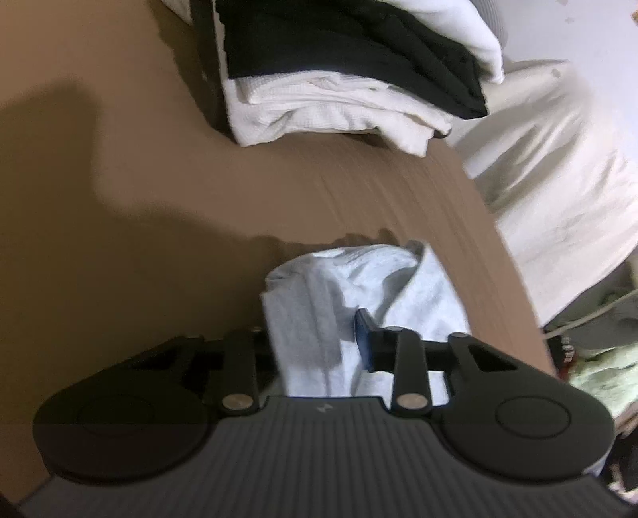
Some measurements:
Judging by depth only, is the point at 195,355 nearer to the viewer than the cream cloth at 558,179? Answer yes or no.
yes
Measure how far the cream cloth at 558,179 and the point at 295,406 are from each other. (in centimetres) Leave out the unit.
97.3
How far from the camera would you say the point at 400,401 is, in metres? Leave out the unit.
0.064
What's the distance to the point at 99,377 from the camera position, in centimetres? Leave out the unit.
6.1
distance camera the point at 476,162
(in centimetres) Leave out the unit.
81.1
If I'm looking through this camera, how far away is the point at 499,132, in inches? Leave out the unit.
29.7
